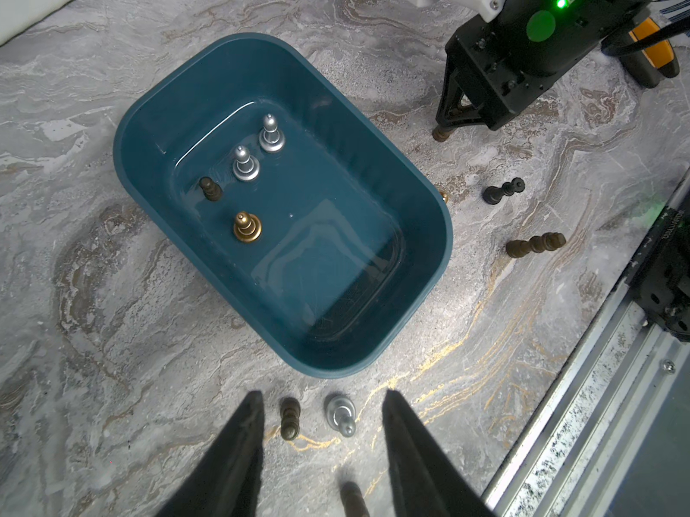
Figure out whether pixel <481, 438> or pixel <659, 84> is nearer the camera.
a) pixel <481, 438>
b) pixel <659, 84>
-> a
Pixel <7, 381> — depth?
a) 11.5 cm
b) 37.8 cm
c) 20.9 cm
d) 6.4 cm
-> c
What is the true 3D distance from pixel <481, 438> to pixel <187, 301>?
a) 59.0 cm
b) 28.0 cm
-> b
